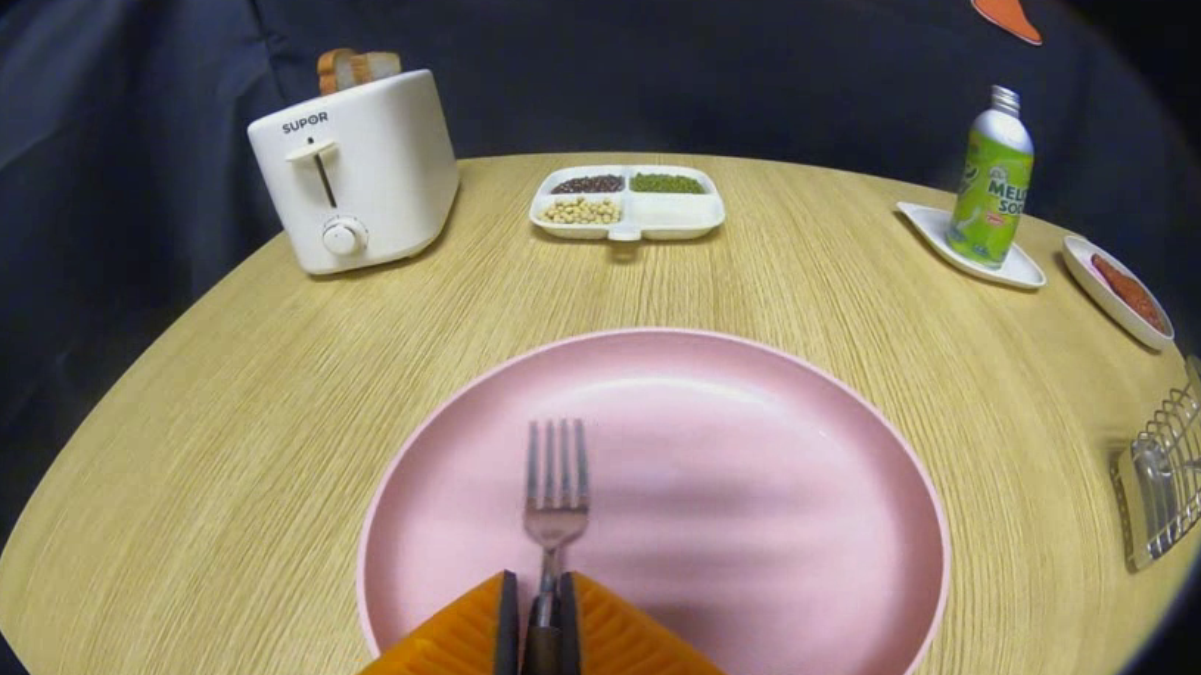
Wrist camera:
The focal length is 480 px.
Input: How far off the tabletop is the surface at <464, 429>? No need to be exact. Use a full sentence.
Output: The surface at <464, 429> is 21 millimeters above the tabletop.
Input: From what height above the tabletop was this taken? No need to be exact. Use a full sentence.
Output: The camera is 174 millimeters above the tabletop.
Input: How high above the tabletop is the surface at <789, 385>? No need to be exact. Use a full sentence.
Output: The surface at <789, 385> is 20 millimeters above the tabletop.
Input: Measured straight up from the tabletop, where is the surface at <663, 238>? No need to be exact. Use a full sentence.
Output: Relative to the tabletop, the height of the surface at <663, 238> is 0 millimeters.
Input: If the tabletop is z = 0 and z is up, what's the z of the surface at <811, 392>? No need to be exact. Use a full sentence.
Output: Relative to the tabletop, the height of the surface at <811, 392> is 22 millimeters.
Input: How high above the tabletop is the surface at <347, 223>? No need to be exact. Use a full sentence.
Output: The surface at <347, 223> is 58 millimeters above the tabletop.
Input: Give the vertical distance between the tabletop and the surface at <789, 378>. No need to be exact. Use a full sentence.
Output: Relative to the tabletop, the height of the surface at <789, 378> is 23 millimeters.
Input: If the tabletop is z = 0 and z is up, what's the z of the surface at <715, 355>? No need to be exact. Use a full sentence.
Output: Measured up from the tabletop, the surface at <715, 355> is at 21 millimeters.
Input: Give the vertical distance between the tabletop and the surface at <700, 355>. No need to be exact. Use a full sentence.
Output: The surface at <700, 355> is 20 millimeters above the tabletop.
